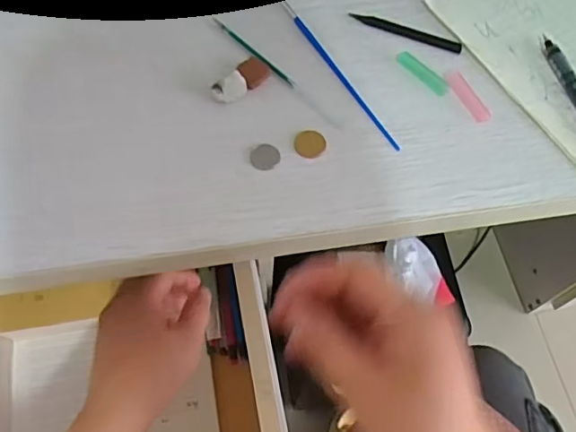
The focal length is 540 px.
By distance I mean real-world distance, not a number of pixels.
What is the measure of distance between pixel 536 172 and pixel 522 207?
0.090 ft

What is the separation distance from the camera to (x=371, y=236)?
319 mm

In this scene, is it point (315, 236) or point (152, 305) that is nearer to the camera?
point (315, 236)

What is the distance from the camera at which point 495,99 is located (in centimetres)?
36.4

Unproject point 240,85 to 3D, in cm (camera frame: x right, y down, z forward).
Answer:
(-3.0, -8.5, 34.8)

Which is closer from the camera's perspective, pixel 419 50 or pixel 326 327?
pixel 326 327

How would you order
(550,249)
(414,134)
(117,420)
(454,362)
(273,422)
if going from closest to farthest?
(454,362) → (117,420) → (414,134) → (273,422) → (550,249)

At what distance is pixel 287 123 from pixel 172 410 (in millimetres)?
310

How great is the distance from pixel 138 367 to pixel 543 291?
932mm

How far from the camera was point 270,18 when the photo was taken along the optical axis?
1.257ft

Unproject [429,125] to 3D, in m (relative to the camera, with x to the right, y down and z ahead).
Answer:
(0.092, -0.059, 0.351)

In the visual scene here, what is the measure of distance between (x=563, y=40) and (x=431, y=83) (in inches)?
4.34

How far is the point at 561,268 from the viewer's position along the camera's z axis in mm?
1005

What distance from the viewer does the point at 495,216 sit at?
0.33 m

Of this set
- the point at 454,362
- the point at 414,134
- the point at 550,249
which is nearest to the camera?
the point at 454,362

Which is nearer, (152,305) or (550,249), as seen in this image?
(152,305)

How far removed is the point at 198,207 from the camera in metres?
0.32

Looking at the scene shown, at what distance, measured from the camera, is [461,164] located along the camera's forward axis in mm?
340

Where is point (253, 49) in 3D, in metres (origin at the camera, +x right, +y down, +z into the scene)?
(-0.024, -0.115, 0.371)

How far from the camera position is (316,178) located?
328mm

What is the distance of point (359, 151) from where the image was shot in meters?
0.34

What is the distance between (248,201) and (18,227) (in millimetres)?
130

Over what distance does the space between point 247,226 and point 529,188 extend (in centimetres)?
17.7
